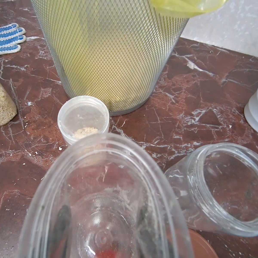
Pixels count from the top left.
The surface at <208, 203> sits 149 mm from the camera.
The direct distance between the surface at <32, 32> and the surface at <254, 176> works out to 550 mm.
In this image, the depth of the surface at <32, 32> is roughly 380 mm.
The 3D distance between the surface at <146, 141> and the surface at <210, 206> comes to 146 mm.
The surface at <240, 135> appears at a camera distance of 323 mm.
